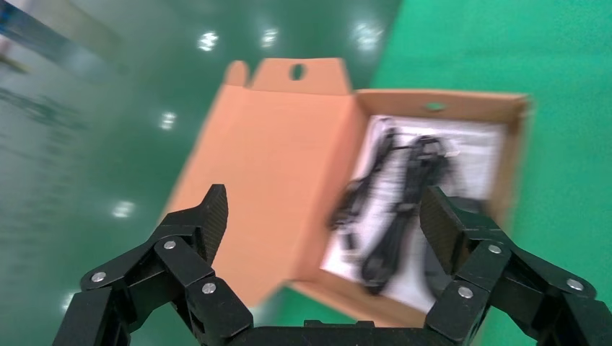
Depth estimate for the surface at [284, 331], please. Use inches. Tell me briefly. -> Maybe 2.8 in.
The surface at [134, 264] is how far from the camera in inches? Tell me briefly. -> Approximately 3.9 in.
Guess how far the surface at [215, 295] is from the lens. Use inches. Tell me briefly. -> 3.3 in or so.
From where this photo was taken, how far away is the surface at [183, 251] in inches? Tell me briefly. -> Roughly 4.0 in.
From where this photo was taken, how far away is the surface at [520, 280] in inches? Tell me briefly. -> Approximately 4.0 in.
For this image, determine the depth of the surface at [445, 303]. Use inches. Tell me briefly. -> Estimated at 3.2 in.
